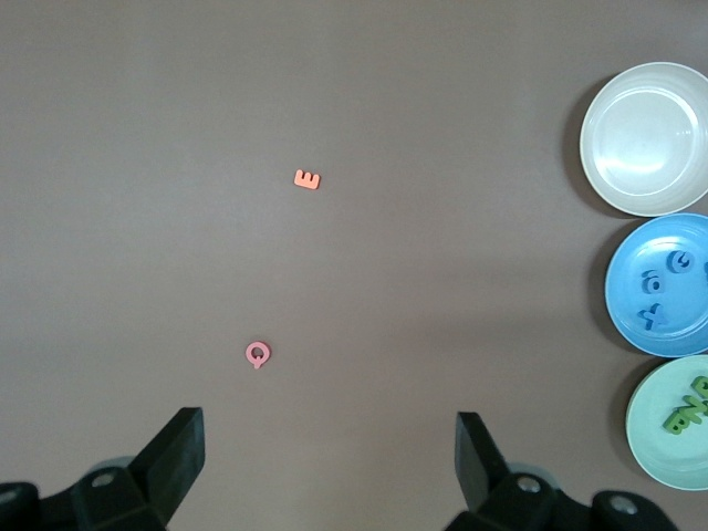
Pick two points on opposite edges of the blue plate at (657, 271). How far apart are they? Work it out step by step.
Physical size ≈ 18.6 cm
Edges: (656, 218), (656, 354)
Size in pixels = 354 − 218 = 136 px
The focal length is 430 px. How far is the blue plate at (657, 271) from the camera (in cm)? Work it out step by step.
Depth = focal length × physical size / size in pixels = 430 × 18.6 / 136 = 58.8 cm
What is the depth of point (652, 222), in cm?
56.7
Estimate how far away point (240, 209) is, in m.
0.59
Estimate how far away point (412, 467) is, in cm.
62.8
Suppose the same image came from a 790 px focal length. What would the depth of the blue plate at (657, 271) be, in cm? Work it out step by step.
Depth = focal length × physical size / size in pixels = 790 × 18.6 / 136 = 108.0 cm
